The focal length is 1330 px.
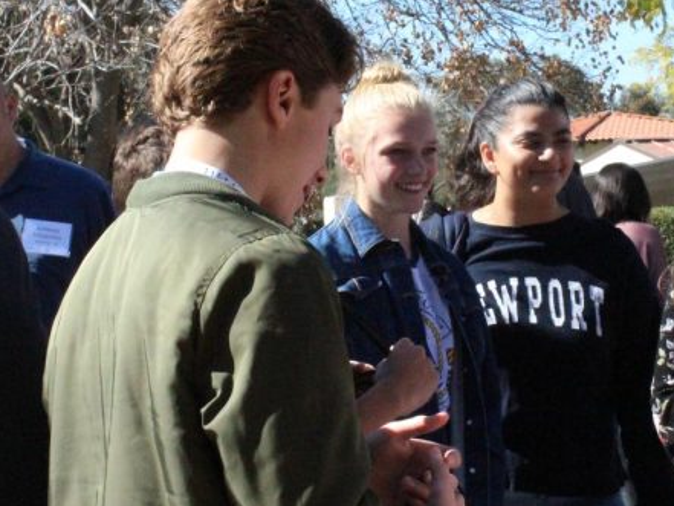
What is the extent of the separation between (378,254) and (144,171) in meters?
2.01

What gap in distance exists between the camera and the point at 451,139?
41.7 feet

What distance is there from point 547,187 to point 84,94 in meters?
9.34

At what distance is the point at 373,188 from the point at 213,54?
4.66ft

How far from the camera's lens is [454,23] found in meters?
11.9

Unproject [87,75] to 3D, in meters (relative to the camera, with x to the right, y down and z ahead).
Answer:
(-2.23, -1.59, 11.94)

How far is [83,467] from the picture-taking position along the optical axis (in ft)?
6.23

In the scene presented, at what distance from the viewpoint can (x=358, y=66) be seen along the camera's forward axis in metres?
2.20

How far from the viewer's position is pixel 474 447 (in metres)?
3.24

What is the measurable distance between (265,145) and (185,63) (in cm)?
17

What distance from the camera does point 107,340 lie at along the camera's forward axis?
1856 mm

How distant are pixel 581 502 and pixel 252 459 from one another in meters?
2.12

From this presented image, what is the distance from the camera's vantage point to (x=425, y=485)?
2.07 meters

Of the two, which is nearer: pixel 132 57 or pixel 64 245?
pixel 64 245

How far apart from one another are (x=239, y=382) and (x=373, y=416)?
1.85ft

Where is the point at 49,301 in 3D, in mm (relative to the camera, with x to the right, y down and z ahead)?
(-989, 167, 4620)

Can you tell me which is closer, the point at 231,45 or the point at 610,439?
the point at 231,45

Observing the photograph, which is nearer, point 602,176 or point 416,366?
point 416,366

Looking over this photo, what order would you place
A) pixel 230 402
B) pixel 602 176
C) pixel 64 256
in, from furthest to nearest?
pixel 602 176
pixel 64 256
pixel 230 402

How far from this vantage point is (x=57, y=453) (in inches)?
77.5

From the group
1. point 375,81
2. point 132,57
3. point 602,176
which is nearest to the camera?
point 375,81

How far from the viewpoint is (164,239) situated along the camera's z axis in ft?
5.94

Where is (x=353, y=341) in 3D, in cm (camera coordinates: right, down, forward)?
(4, 21, 310)
